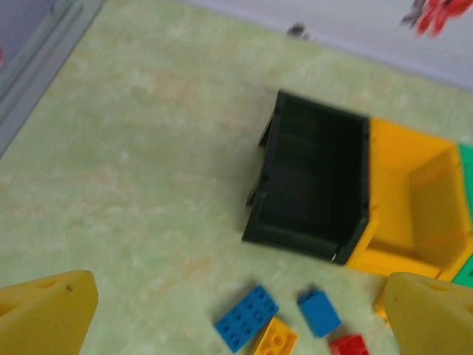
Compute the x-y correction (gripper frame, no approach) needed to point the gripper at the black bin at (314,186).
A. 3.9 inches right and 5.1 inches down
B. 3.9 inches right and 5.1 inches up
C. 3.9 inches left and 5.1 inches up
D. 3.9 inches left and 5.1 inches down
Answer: A. 3.9 inches right and 5.1 inches down
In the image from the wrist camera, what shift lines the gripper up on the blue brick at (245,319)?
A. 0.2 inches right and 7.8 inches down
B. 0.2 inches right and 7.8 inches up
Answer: A. 0.2 inches right and 7.8 inches down
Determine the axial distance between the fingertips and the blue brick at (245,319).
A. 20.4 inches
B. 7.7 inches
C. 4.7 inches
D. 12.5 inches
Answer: C. 4.7 inches
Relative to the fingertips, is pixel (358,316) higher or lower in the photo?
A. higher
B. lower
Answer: B. lower
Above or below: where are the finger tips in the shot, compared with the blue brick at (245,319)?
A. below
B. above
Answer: B. above
